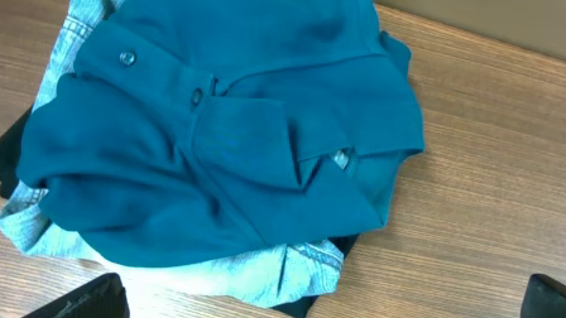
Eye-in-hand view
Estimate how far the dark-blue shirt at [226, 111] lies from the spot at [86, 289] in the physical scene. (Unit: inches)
7 inches
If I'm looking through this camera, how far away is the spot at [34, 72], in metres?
0.39 metres
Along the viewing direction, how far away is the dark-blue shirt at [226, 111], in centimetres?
26 centimetres
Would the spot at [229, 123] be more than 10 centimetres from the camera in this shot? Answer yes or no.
yes
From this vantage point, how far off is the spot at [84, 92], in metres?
0.28 metres
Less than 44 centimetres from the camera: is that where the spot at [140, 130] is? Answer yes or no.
yes
